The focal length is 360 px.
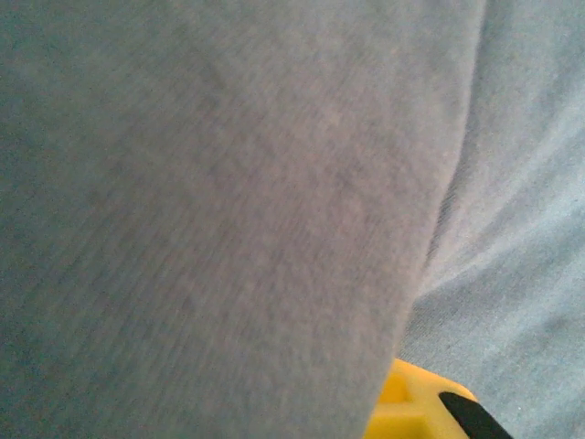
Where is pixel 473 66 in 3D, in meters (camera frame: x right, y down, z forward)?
(0.059, -0.049, 0.114)

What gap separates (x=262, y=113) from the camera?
75 mm

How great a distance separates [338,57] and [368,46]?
1.1cm

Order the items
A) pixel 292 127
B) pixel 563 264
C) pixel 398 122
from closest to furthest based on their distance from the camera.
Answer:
pixel 292 127
pixel 398 122
pixel 563 264

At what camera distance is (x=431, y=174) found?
0.107 metres

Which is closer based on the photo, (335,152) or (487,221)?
(335,152)

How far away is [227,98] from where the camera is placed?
0.069 metres

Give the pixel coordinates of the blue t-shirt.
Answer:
(228, 183)

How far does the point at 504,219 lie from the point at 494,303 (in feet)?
0.112

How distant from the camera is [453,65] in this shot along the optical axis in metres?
0.109

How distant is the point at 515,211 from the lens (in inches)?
5.09

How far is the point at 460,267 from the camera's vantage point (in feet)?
0.402

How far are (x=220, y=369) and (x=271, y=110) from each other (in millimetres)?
51

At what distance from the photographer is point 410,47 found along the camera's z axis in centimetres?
9.7

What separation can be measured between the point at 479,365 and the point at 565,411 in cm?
9.0

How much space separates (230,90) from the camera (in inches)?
2.71

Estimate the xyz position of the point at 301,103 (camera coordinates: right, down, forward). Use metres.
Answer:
(0.003, -0.026, 0.080)

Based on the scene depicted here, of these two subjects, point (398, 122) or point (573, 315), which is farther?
point (573, 315)
